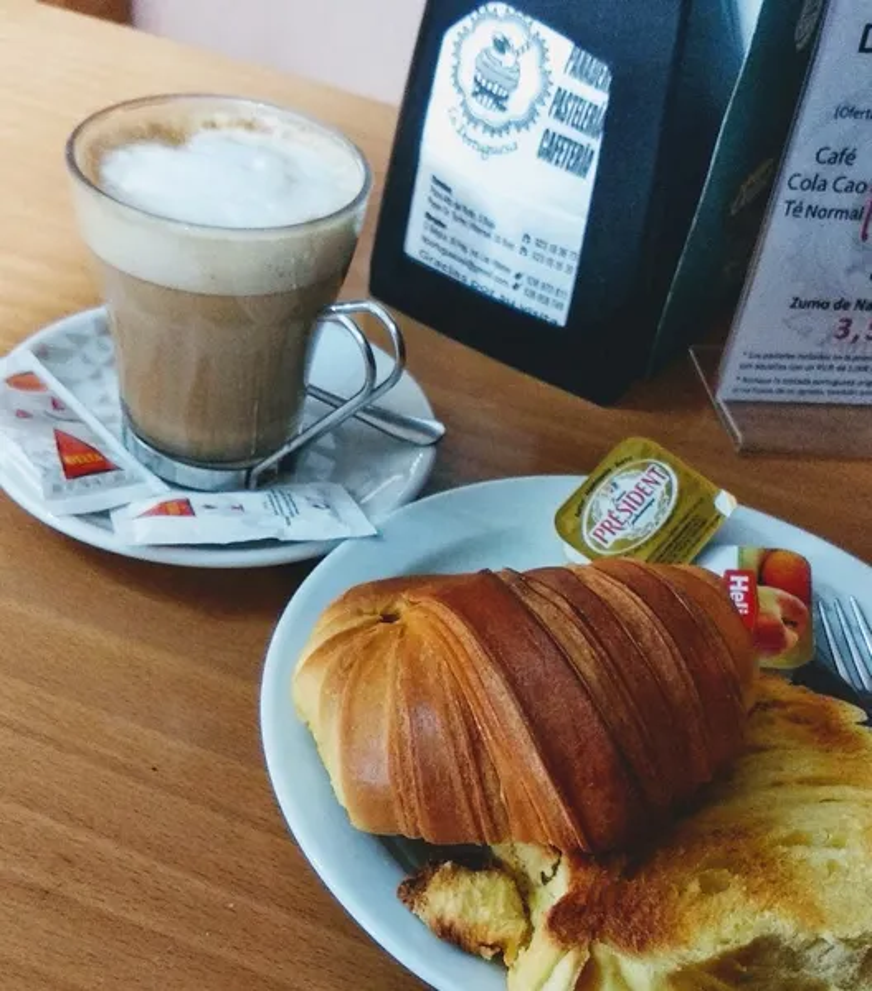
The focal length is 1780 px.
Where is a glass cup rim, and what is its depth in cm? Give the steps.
Location: (230, 99)
Edges: (68, 142), (372, 182)
Span in pixels = √((372 - 68)² + (182 - 142)²) = 307 px
True span ≈ 8.4 cm
Depth = focal length × true span / span in pixels = 1780 × 8.4 / 307 = 48.7 cm
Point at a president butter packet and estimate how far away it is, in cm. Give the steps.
Location: (643, 507)
Edges: (555, 517), (734, 499)
Span in pixels = √((734 - 555)² + (517 - 499)²) = 180 px
True span ≈ 5.1 cm
Depth = focal length × true span / span in pixels = 1780 × 5.1 / 180 = 50.4 cm
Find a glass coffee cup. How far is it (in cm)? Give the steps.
Location: (222, 276)
Edges: (202, 98), (245, 484)
Span in pixels = √((245 - 202)² + (484 - 98)²) = 388 px
True span ≈ 10.7 cm
Depth = focal length × true span / span in pixels = 1780 × 10.7 / 388 = 49.1 cm
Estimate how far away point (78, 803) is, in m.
0.418
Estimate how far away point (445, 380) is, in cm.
57.6
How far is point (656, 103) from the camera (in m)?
0.508
